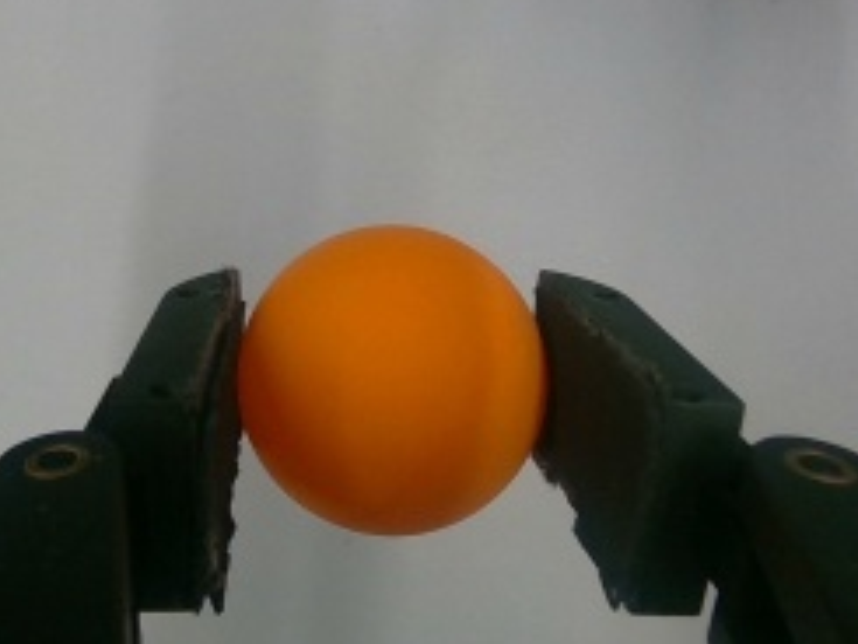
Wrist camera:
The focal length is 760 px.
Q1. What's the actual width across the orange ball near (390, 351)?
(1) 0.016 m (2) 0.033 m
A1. 2

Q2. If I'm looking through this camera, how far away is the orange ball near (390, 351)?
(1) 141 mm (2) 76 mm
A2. 2

